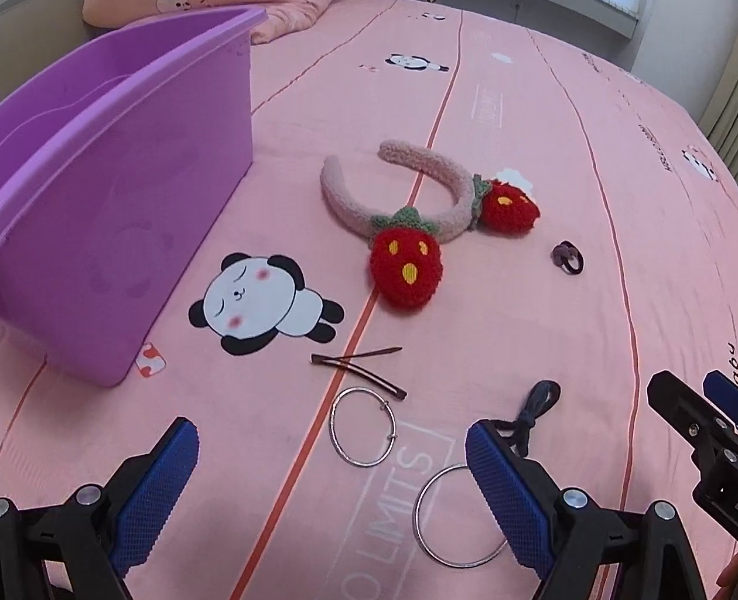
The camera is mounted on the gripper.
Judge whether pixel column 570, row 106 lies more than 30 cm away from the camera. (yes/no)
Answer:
yes
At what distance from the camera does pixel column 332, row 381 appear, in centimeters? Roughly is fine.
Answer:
24
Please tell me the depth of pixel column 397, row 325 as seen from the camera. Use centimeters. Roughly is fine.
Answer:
27
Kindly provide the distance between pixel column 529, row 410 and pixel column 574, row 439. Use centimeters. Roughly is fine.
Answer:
5
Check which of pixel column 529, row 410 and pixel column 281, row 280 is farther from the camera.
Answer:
pixel column 281, row 280
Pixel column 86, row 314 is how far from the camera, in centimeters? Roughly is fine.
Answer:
17
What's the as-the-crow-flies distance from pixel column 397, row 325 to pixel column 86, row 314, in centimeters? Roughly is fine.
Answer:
22
